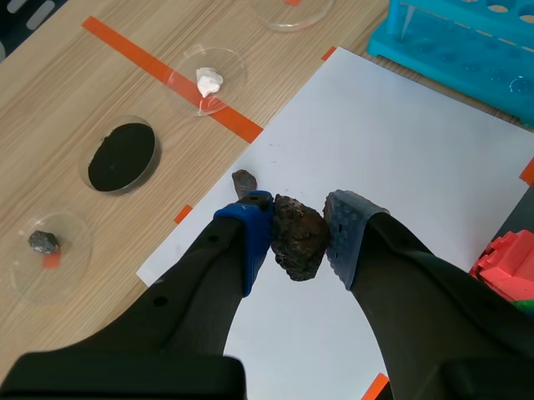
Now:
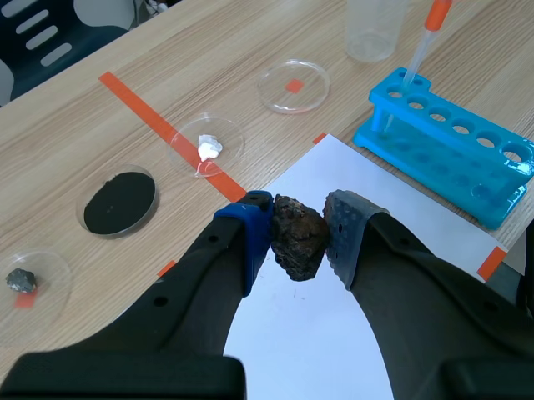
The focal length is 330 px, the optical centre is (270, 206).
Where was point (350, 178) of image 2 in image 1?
[367, 93]
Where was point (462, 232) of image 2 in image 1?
[500, 135]
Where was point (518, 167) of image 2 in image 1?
out of view
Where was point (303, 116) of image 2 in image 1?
[307, 31]
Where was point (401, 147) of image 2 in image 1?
[424, 48]
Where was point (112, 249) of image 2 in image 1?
[125, 201]
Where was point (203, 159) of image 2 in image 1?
[204, 95]
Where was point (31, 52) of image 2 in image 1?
[14, 15]
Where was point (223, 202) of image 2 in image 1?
[231, 138]
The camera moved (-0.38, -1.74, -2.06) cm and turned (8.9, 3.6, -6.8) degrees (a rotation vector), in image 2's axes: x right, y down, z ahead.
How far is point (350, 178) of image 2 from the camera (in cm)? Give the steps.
Same point in image 1: (367, 93)
Lens distortion: small
With the camera's turn undone = (367, 93) rotated by (-8.9, -3.6, 6.8) degrees = (351, 159)
Shift in y = 159 - 178 = -19 px
Pixels from centre = 159 - 206 = -47 px
Depth = (focal length * move down - pixels from centre * move ahead) / shift = (330 * (-1.74) - (-47) * (-2.06)) / (-19) = (-574.2 - 96.82) / (-19) = -671.02 / (-19) = 35.3 cm
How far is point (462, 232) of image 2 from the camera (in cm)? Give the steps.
Same point in image 1: (500, 135)
Lens distortion: small
With the camera's turn undone = (500, 135) rotated by (-8.9, -3.6, 6.8) degrees = (471, 214)
Shift in y = 214 - 232 = -18 px
Pixels from centre = 214 - 206 = 8 px
Depth = (focal length * move down - pixels from centre * move ahead) / shift = (330 * (-1.74) - 8 * (-2.06)) / (-18) = (-574.2 - (-16.48)) / (-18) = -557.72 / (-18) = 31.0 cm
